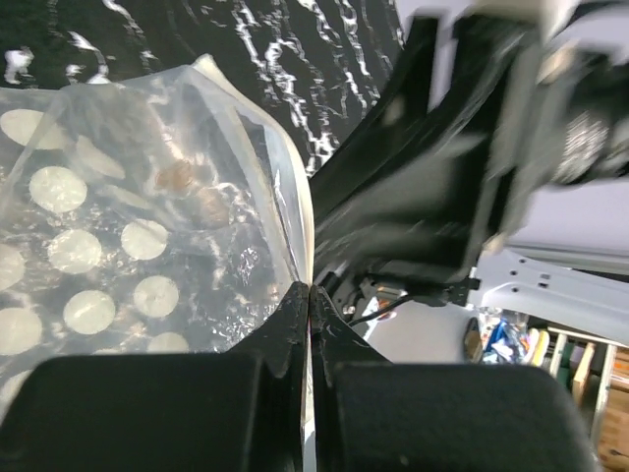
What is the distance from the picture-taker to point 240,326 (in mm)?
366

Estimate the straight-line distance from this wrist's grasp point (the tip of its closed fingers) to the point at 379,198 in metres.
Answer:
0.049

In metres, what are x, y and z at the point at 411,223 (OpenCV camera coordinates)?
(0.043, -0.007, 0.174)

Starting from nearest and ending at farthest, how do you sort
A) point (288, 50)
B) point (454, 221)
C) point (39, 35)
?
point (454, 221) < point (39, 35) < point (288, 50)

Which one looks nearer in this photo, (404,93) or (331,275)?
(404,93)

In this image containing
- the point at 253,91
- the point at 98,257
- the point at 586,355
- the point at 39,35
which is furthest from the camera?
the point at 586,355

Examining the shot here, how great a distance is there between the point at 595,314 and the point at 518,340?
333.1 centimetres

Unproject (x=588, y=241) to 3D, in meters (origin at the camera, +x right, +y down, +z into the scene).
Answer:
(0.497, 0.003, 0.692)

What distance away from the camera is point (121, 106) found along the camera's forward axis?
0.924 feet

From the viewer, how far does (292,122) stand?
40.8 cm

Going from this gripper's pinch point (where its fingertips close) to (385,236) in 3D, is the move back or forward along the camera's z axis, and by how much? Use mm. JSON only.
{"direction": "forward", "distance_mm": 28}

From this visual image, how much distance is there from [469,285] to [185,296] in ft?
0.947

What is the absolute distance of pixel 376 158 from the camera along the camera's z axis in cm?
19.6

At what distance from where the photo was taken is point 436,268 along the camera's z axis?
180mm

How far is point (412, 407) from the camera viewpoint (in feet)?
0.104

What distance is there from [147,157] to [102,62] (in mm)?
72

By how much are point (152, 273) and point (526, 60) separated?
0.290 metres

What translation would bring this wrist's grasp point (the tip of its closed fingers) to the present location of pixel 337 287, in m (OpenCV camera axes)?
(0.029, 0.040, 0.327)

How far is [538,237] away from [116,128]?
0.749 meters

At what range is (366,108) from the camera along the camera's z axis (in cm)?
50.1

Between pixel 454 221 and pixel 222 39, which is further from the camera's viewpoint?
pixel 222 39

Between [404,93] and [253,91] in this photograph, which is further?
[253,91]

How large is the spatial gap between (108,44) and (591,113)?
0.977ft

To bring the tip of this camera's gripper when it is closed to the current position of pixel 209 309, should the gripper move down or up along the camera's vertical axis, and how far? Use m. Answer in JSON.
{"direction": "down", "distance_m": 0.044}

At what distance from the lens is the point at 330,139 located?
1.494 feet

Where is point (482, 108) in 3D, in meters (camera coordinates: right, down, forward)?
(0.061, -0.048, 0.139)

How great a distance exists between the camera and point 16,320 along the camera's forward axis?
0.810ft
